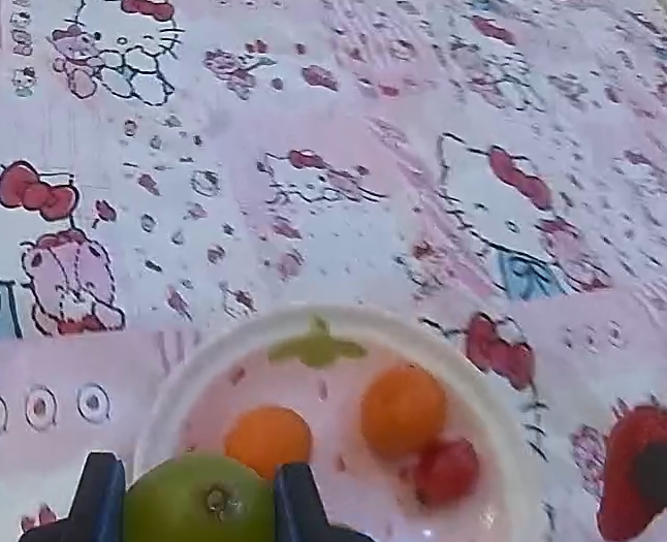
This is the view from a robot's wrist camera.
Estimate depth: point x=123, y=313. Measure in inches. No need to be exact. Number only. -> 11
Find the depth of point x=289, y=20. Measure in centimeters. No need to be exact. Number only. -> 48
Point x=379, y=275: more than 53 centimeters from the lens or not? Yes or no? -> No
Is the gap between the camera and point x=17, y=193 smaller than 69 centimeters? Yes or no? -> Yes
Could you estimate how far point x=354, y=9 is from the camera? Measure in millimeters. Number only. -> 518
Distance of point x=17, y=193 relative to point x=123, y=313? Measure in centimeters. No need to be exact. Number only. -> 10
